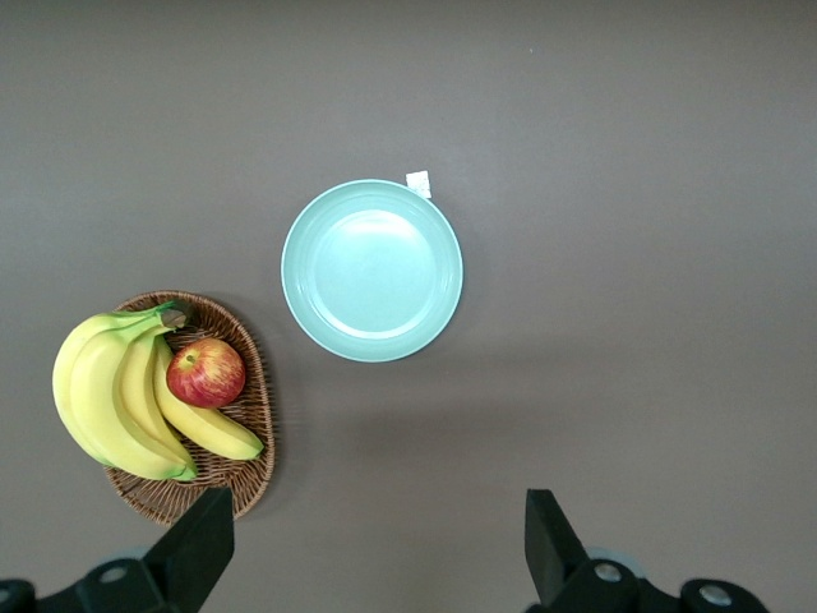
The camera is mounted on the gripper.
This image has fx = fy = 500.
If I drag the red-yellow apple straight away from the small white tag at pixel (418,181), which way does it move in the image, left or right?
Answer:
Left
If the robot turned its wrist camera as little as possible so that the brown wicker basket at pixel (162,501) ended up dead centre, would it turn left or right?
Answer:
Left
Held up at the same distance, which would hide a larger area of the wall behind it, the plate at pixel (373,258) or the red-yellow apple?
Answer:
The plate
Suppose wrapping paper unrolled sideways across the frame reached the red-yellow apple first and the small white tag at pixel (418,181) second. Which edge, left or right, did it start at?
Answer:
Left
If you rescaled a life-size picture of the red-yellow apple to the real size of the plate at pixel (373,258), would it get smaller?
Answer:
No
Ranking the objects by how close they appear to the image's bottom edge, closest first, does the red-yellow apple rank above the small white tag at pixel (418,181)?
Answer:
Yes
